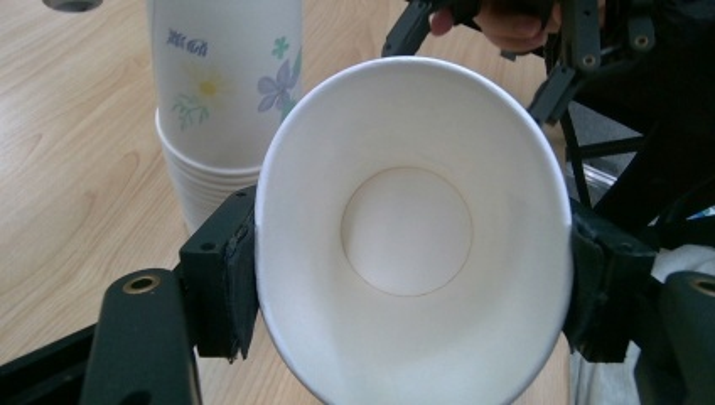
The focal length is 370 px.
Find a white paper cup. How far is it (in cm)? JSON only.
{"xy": [226, 51], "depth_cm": 12.9}
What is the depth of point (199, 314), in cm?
7.1
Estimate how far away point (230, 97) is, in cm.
14.2
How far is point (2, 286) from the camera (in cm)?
20.7
